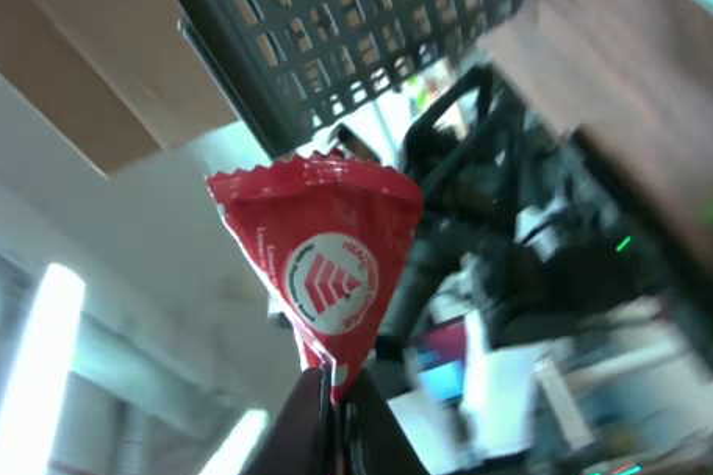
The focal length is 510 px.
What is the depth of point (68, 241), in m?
2.885
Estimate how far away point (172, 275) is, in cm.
324.0
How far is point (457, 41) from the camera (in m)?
0.419
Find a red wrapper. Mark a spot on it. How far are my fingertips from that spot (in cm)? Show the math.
Where the fingertips would meet: at (336, 389), depth: about 9.5 cm
Red wrapper: at (322, 211), depth: about 9.7 cm
Forward = object depth - fingertip depth = 9.7 - 9.5 = 0.2 cm
Right of the fingertips: about -0.3 cm
Down from the fingertips: about -3.3 cm
Distance = sqrt(forward^2 + right^2 + down^2) = sqrt(0.2^2 + (-0.3)^2 + (-3.3)^2) = 3.3 cm
